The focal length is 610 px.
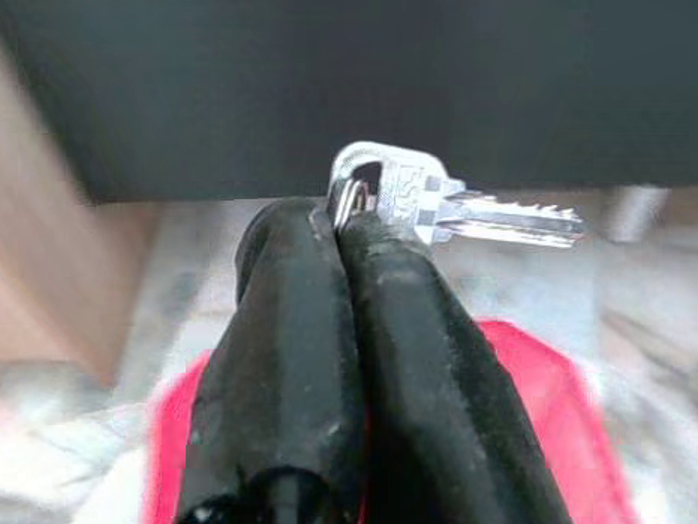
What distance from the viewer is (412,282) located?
6.7 cm

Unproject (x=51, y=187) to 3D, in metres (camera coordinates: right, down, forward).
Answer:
(-0.358, -0.089, 0.701)

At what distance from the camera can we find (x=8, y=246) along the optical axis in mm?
614

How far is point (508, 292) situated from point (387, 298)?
921mm

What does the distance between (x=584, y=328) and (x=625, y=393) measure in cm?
10.4

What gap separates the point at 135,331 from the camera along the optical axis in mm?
928

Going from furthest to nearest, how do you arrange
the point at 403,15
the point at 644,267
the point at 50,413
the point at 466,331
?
1. the point at 644,267
2. the point at 50,413
3. the point at 403,15
4. the point at 466,331

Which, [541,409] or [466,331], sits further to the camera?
[541,409]

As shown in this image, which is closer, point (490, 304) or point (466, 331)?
point (466, 331)

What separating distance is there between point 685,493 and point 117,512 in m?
0.71

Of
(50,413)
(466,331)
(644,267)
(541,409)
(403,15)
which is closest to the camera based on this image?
(466,331)

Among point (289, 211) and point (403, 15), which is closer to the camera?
point (289, 211)

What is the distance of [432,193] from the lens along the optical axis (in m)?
0.10

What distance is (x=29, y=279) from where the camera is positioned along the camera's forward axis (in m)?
0.66

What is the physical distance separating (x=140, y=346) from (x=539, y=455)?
922 mm

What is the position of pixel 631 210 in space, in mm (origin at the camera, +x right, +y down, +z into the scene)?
(418, -77, 930)

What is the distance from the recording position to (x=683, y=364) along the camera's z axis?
2.875ft

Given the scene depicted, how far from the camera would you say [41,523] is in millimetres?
763

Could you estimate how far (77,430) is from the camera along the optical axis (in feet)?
2.74

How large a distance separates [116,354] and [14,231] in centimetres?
29.8

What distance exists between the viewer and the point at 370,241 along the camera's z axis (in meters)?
0.08

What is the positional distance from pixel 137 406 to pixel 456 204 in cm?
84.7

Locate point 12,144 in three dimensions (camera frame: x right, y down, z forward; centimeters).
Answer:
(-36.2, -12.6, 62.2)
